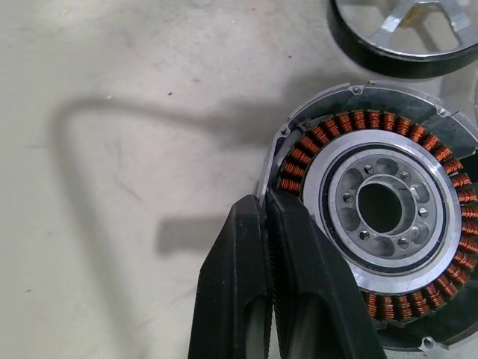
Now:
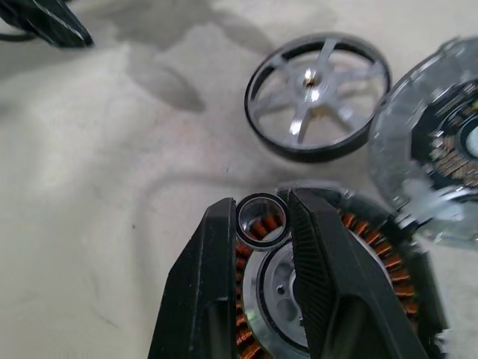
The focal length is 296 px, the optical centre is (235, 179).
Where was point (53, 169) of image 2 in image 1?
out of view
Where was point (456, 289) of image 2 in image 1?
out of view
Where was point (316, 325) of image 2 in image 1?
on the gripper
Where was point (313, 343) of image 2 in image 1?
on the gripper
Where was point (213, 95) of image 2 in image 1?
out of view
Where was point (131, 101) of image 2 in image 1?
out of view
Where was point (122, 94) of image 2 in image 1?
out of view
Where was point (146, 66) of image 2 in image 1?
out of view
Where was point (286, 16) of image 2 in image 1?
out of view
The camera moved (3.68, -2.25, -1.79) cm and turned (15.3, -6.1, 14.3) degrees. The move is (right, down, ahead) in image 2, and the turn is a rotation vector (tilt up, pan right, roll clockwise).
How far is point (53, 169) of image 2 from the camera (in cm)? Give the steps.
In image 1: out of view, so can't triangulate
Depth by eye ~ 19.1 cm
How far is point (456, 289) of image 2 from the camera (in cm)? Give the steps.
In image 1: out of view, so can't triangulate
Depth by eye ~ 12.6 cm
